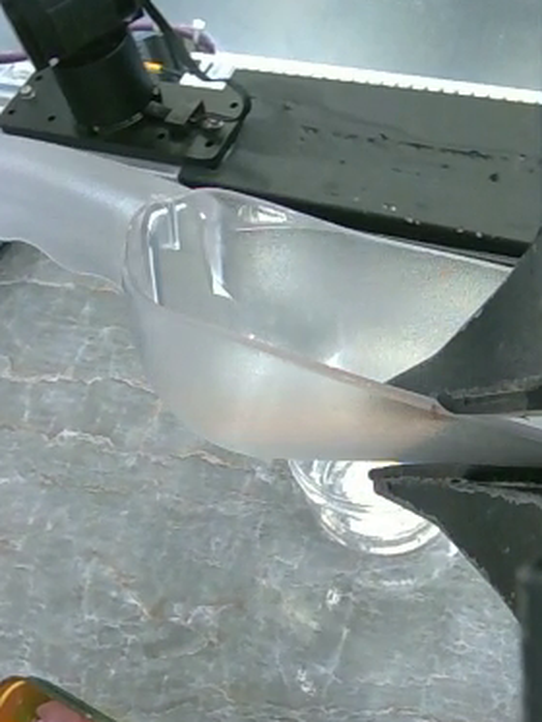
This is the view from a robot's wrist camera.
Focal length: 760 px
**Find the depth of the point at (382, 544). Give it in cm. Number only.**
36.5

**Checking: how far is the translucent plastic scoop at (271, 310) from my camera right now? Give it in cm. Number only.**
16.8

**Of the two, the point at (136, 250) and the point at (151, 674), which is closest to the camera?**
point at (136, 250)

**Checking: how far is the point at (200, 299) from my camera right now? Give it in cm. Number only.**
16.7

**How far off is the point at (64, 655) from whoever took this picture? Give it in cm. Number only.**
36.8

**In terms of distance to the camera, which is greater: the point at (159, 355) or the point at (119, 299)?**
point at (119, 299)

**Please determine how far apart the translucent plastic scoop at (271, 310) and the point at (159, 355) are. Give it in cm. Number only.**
3.7

